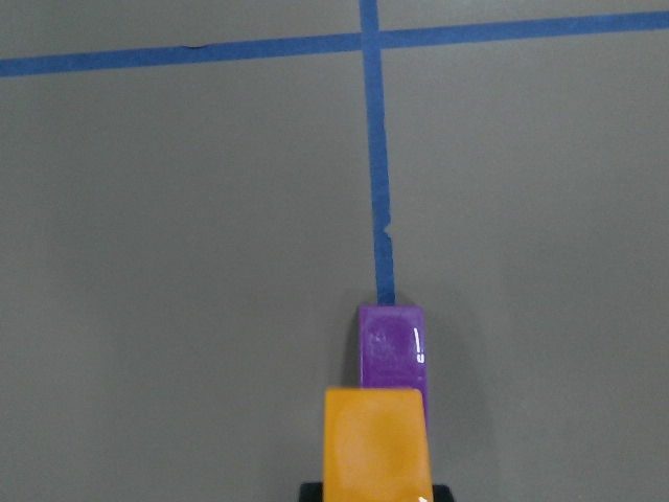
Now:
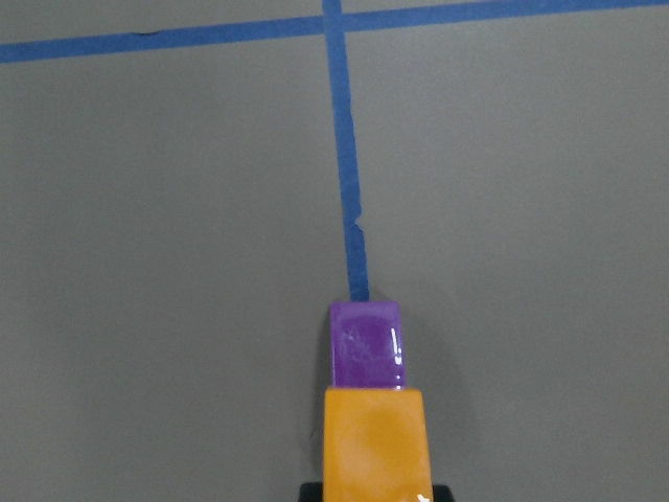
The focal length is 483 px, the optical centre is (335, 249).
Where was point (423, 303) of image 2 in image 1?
[446, 308]
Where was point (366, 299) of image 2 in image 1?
[392, 302]
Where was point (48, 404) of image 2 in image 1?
[103, 385]
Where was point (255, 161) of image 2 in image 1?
[293, 170]
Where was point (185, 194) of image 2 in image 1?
[229, 198]
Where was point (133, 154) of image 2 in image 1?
[182, 160]
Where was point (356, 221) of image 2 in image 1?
[386, 229]
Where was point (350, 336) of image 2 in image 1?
[377, 337]
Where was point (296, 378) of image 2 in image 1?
[326, 371]
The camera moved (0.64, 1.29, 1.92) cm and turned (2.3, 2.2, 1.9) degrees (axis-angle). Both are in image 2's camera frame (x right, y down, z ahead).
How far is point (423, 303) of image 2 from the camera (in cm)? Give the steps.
In image 1: (446, 308)
Lens distortion: small
Corrected for the turn = (446, 308) rotated by (-2.3, -2.2, -1.9) degrees = (429, 324)
Disparity in y = 324 − 303 = 21 px
Pixels from centre = 324 − 249 = 75 px
Depth = (focal length × move down − pixels from centre × move ahead) / disparity = (483 × 1.29 − 75 × 1.92) / 21 = (623.07 − 144) / 21 = 479.07 / 21 = 22.8 cm
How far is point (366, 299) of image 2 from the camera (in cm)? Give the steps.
In image 1: (392, 302)
Lens distortion: small
Corrected for the turn = (392, 302) rotated by (-2.3, -2.2, -1.9) degrees = (376, 320)
Disparity in y = 320 − 299 = 21 px
Pixels from centre = 320 − 249 = 71 px
Depth = (focal length × move down − pixels from centre × move ahead) / disparity = (483 × 1.29 − 71 × 1.92) / 21 = (623.07 − 136.32) / 21 = 486.75 / 21 = 23.2 cm
